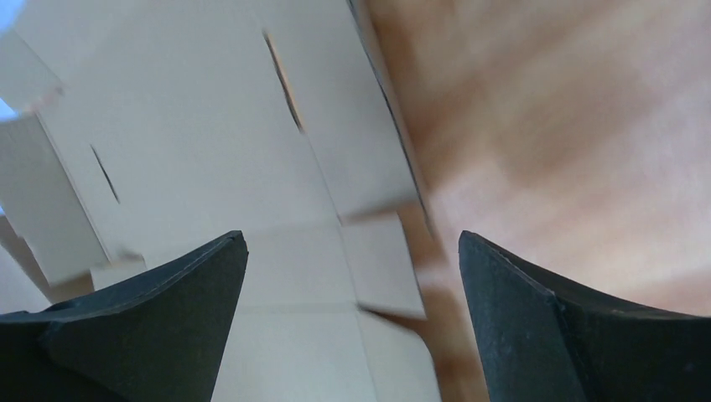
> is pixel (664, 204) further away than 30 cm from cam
No
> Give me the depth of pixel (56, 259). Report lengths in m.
0.412 m
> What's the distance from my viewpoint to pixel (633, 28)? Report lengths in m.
0.134 m
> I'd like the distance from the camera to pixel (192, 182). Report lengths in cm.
29.6 cm
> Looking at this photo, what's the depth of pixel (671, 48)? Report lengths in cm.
13.1 cm
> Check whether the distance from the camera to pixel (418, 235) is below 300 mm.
Yes
